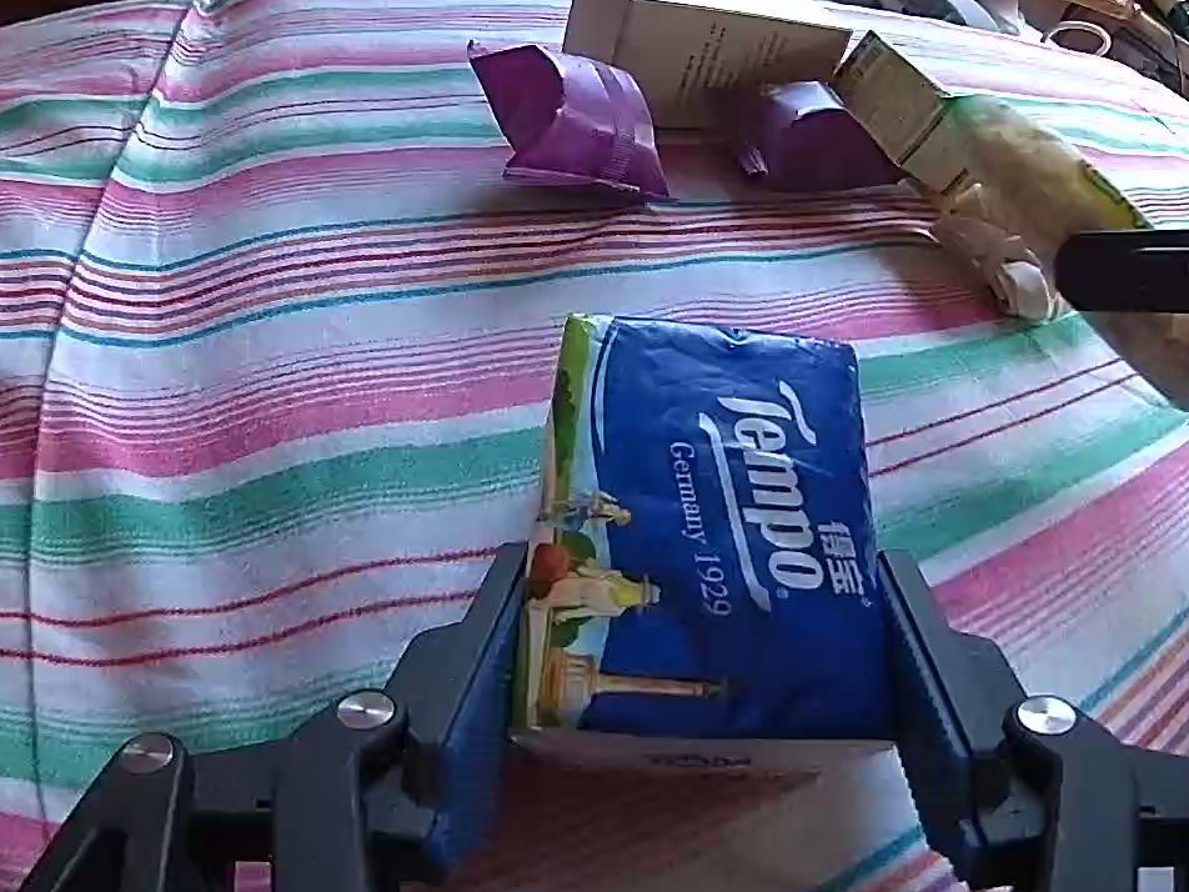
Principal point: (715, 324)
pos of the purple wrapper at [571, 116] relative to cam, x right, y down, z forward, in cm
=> (-3.5, -6.3, 19.2)
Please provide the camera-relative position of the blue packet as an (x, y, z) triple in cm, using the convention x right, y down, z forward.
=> (0.0, 3.2, 9.9)
